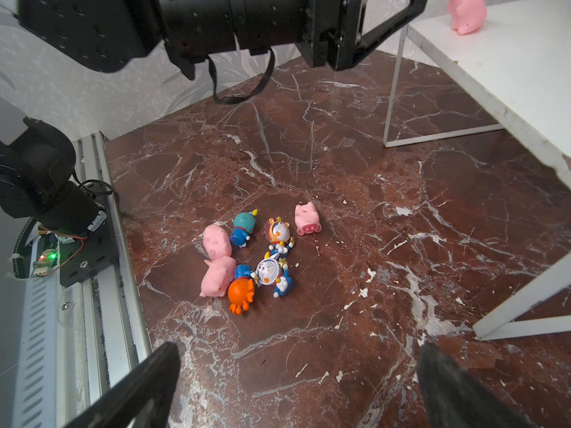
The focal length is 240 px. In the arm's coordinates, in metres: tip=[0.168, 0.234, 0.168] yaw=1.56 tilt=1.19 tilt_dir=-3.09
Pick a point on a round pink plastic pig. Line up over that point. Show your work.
Round pink plastic pig: pixel (216, 239)
Going straight down, the gripper lands at: (318, 403)
Offset right in the picture ≈ -0.116 m
Offset up in the picture ≈ 0.156 m
Picture right, in the arm's axes = (cos(yaw), sin(yaw)) = (cos(1.56), sin(1.56)) = (0.011, 1.000)
Picture up, in the arm's axes = (-sin(yaw), cos(yaw)) = (-1.000, 0.011)
Move = offset right * picture right + offset up * picture up = -0.116 * (0.011, 1.000) + 0.156 * (-1.000, 0.011) = (-0.157, -0.114) m
Target = tip + move = (0.168, 0.234) + (-0.157, -0.114) = (0.011, 0.120) m
Length of the move = sqrt((-0.157)^2 + (-0.114)^2) = 0.194 m
Lined up before moving (within 0.02 m)? 0.194 >= 0.02, so no
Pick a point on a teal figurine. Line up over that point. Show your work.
Teal figurine: pixel (245, 220)
Going straight down, the gripper lands at: (318, 403)
Offset right in the picture ≈ -0.083 m
Offset up in the picture ≈ 0.184 m
Picture right, in the arm's axes = (cos(yaw), sin(yaw)) = (cos(1.56), sin(1.56)) = (0.011, 1.000)
Picture up, in the arm's axes = (-sin(yaw), cos(yaw)) = (-1.000, 0.011)
Move = offset right * picture right + offset up * picture up = -0.083 * (0.011, 1.000) + 0.184 * (-1.000, 0.011) = (-0.185, -0.081) m
Target = tip + move = (0.168, 0.234) + (-0.185, -0.081) = (-0.017, 0.153) m
Length of the move = sqrt((-0.185)^2 + (-0.081)^2) = 0.202 m
Lined up before moving (within 0.02 m)? 0.202 >= 0.02, so no
